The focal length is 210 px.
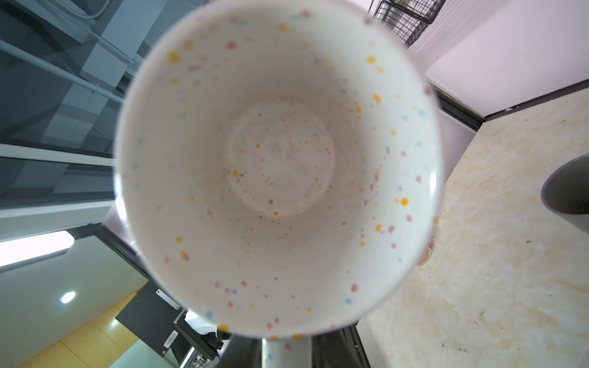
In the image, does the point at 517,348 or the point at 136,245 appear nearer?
the point at 136,245

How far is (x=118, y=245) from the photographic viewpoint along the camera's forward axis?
0.756 meters

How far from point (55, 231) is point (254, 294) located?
914mm

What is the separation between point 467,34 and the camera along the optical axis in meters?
0.500

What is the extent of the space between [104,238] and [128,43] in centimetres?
197.0

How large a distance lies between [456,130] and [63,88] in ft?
8.703

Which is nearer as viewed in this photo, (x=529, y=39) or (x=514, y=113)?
(x=529, y=39)

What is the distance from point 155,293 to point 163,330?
0.133 metres

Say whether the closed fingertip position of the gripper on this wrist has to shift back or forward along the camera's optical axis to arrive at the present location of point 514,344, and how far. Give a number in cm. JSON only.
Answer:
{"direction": "forward", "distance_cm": 19.6}

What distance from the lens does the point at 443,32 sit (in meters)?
0.532

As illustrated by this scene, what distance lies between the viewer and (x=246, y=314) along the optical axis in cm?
6.2

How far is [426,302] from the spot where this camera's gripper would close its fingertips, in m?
0.524

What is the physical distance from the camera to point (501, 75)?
1.720ft

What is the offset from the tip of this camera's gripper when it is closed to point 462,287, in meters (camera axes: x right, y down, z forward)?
(0.345, 0.155, 0.306)

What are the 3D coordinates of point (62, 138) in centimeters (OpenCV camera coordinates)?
(-199.4, -29.9, 183.6)

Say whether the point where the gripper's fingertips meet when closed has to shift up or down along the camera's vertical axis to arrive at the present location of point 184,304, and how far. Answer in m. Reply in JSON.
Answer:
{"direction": "up", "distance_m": 0.017}

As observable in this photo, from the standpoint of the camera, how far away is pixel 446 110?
0.685 meters

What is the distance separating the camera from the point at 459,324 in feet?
1.207

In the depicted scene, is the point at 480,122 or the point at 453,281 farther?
the point at 480,122

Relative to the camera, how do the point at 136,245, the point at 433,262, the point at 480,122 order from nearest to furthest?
the point at 136,245
the point at 433,262
the point at 480,122

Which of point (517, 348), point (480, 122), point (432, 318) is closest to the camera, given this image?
point (517, 348)

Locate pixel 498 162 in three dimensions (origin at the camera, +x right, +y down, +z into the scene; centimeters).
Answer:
(50.8, -2.7, 49.2)

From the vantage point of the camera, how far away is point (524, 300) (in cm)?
30.6

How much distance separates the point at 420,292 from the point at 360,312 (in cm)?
56.5

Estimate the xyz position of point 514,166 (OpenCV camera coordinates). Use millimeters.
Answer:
(496, -16, 446)

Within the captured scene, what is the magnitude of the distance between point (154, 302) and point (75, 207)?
208.4cm

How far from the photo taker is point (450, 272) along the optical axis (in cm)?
44.2
